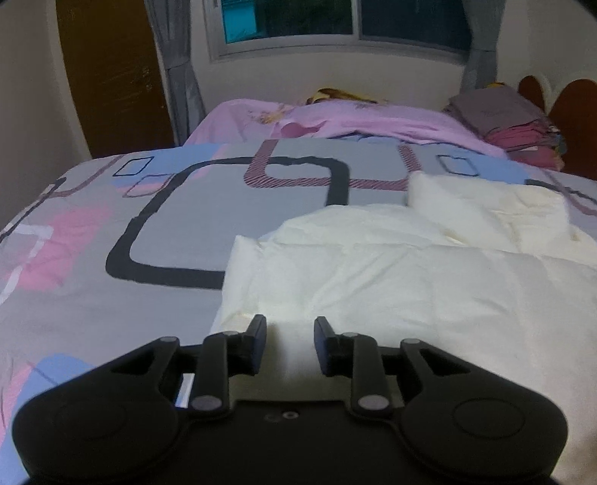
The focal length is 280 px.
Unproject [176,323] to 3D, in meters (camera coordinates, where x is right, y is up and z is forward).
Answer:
(-0.098, -0.065, 0.208)

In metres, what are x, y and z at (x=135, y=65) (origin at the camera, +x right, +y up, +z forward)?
(-1.057, 1.185, 1.372)

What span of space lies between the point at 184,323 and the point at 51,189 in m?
0.512

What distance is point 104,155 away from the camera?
1.791 m

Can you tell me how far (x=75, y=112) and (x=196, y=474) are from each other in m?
2.536

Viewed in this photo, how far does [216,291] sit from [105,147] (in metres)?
2.233

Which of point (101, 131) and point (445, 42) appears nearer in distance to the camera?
point (445, 42)

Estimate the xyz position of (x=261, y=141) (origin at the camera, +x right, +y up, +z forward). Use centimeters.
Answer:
(-6.4, 17.7, 47.5)

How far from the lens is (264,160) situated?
1.377ft

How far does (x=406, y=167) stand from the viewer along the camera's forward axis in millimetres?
391

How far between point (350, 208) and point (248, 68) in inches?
64.51

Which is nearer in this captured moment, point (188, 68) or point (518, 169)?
point (518, 169)

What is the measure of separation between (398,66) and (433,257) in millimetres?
1716

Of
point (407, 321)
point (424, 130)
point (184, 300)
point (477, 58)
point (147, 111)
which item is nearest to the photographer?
point (407, 321)

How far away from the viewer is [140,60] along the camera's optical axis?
1356 millimetres

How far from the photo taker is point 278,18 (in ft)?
4.310

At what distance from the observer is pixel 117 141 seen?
5.645ft

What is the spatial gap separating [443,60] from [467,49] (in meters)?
0.221

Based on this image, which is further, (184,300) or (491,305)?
(184,300)

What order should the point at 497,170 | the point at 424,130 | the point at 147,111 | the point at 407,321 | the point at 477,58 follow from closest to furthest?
the point at 407,321, the point at 497,170, the point at 424,130, the point at 477,58, the point at 147,111

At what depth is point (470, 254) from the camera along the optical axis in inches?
7.02

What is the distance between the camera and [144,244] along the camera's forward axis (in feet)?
0.926

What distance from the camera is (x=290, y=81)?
151.1 centimetres
